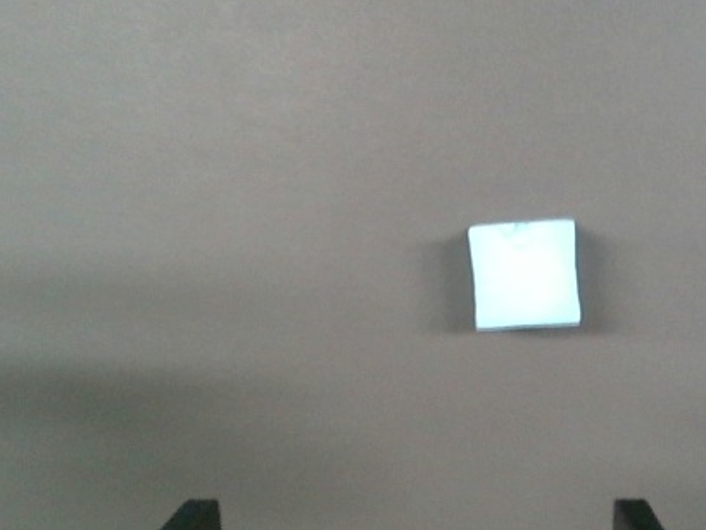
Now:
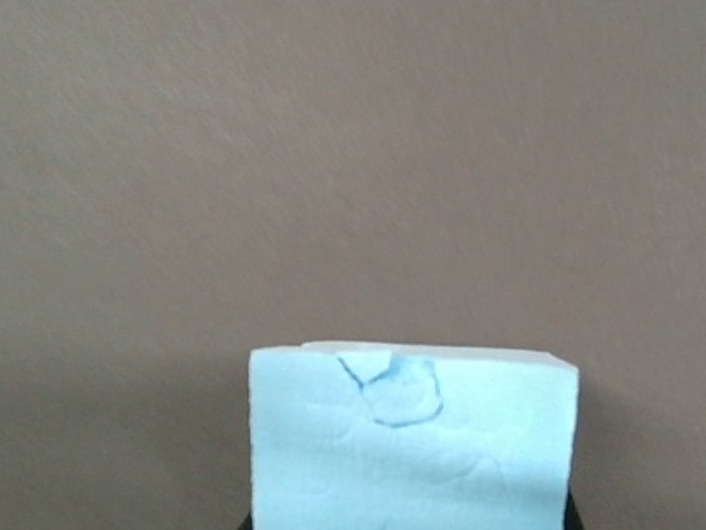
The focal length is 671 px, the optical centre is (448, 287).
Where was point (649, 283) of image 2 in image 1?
[579, 167]
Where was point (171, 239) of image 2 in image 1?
[373, 183]
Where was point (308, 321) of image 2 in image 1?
[437, 208]
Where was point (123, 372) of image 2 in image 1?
[364, 242]
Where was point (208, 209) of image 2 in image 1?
[386, 168]
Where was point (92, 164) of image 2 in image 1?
[333, 157]
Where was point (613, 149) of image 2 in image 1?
[555, 111]
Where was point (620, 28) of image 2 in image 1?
[551, 55]
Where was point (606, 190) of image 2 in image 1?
[555, 130]
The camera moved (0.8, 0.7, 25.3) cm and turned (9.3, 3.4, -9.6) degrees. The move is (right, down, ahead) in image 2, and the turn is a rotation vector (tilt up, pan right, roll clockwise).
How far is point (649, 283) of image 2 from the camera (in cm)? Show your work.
Same point in image 1: (579, 167)
Lens distortion: small
Corrected for the turn = (579, 167) rotated by (-9.3, -3.4, 9.6) degrees = (545, 297)
Disparity in x = 545 − 649 = -104 px
Pixels from centre = 545 − 448 = 97 px
Depth = (focal length × move right − pixels from centre × move ahead) ÷ disparity = (671 × 0.8 − 97 × 25.3) ÷ (-104) = (536.8 − 2454.1) ÷ (-104) = -1917.3 ÷ (-104) = 18.4 cm
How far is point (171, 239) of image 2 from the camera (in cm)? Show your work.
Same point in image 1: (373, 183)
Lens distortion: small
Corrected for the turn = (373, 183) rotated by (-9.3, -3.4, 9.6) degrees = (343, 278)
Disparity in x = 343 − 171 = 172 px
Pixels from centre = 343 − 448 = -105 px
Depth = (focal length × move right − pixels from centre × move ahead) ÷ disparity = (671 × 0.8 − (-105) × 25.3) ÷ 172 = (536.8 − (-2656.5)) ÷ 172 = 3193.3 ÷ 172 = 18.6 cm
